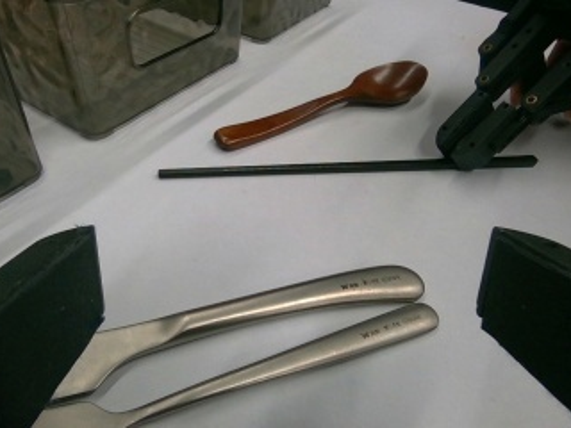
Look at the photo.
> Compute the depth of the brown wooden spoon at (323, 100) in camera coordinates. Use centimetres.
Approx. 26.7 centimetres
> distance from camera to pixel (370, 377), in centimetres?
Approx. 15.1 centimetres
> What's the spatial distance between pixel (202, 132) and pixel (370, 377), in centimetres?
Approx. 16.7 centimetres
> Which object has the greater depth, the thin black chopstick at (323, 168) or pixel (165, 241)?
The thin black chopstick at (323, 168)
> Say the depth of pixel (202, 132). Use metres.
Approx. 0.240 metres
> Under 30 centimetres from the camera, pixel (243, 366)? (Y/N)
Y
